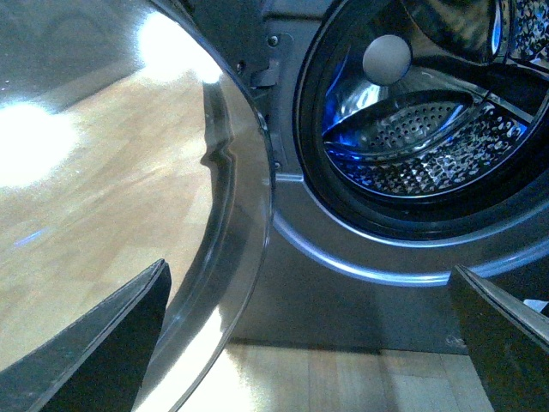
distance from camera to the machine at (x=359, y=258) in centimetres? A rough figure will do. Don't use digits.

Fifty-two centimetres.

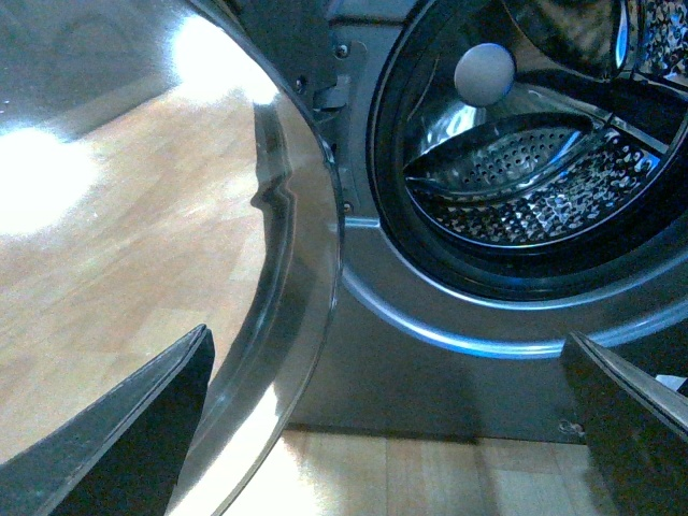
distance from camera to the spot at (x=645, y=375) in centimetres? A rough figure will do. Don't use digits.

Eight centimetres.

